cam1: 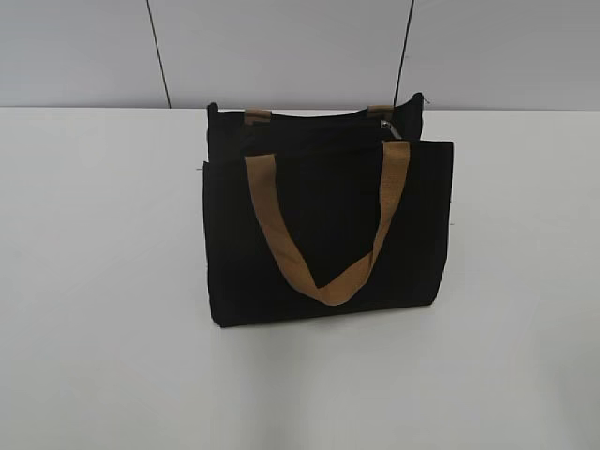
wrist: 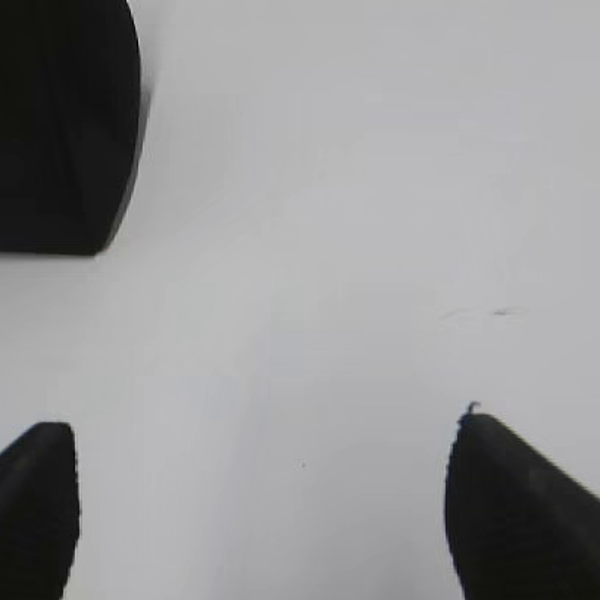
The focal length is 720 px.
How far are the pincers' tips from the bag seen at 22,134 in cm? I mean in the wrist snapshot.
29.5
